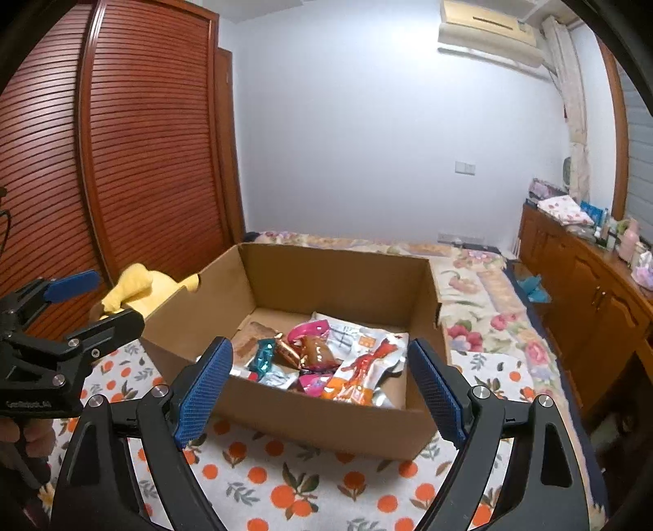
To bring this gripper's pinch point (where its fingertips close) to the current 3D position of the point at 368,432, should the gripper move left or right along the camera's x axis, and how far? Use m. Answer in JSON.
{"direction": "right", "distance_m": 0.038}

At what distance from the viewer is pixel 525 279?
4.379 ft

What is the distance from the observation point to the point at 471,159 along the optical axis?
5.062 ft

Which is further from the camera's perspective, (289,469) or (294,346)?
(294,346)

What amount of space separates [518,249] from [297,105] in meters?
2.193

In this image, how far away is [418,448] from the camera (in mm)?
171

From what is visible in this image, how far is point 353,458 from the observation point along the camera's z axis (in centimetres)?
20.6

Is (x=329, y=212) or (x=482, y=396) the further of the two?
(x=329, y=212)

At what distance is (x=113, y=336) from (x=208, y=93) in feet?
4.209

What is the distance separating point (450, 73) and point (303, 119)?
1251mm

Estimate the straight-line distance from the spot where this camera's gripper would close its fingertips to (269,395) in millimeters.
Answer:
79

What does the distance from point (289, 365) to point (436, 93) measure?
201.3 centimetres

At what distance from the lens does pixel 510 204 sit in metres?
1.577

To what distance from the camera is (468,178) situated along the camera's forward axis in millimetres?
1621

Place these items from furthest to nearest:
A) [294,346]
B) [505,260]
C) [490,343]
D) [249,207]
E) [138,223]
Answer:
[249,207] → [505,260] → [138,223] → [490,343] → [294,346]

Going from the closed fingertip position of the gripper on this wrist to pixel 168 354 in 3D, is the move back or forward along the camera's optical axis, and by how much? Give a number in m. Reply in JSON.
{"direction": "forward", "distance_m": 0.064}

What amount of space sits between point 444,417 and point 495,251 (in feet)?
7.191

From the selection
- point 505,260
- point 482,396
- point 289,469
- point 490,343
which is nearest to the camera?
point 482,396

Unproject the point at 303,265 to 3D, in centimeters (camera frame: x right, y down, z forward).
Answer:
(-2.4, -0.8, 38.6)

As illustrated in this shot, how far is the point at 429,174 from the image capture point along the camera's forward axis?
1715mm

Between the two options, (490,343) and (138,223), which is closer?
(490,343)

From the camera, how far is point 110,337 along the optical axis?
0.094 meters

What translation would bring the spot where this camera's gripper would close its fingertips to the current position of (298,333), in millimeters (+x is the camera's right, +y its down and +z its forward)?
(-30, 51, 210)

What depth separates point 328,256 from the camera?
368mm

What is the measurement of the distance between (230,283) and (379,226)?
181.9 centimetres

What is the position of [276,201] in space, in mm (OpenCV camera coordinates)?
(-391, -624, 2186)

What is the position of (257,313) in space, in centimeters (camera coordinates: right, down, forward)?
(-11.0, 7.5, 43.3)
